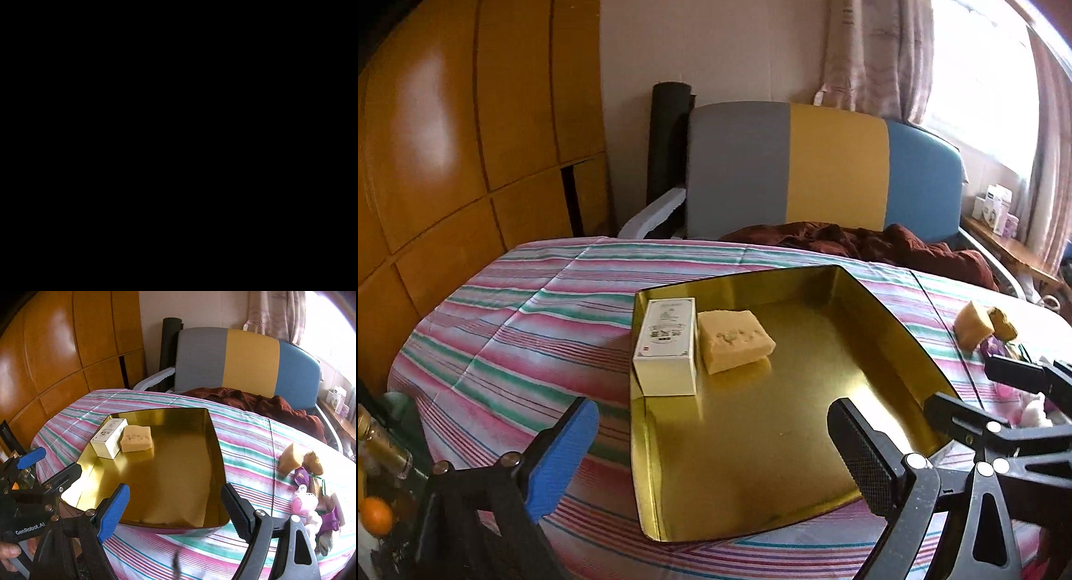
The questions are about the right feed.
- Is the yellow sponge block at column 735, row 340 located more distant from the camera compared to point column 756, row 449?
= Yes
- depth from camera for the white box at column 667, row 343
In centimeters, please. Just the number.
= 24.9
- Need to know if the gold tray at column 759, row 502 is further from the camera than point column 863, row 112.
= No
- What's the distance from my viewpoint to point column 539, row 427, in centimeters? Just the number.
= 22.0
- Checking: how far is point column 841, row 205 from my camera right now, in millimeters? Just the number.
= 920
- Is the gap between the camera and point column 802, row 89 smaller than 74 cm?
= No
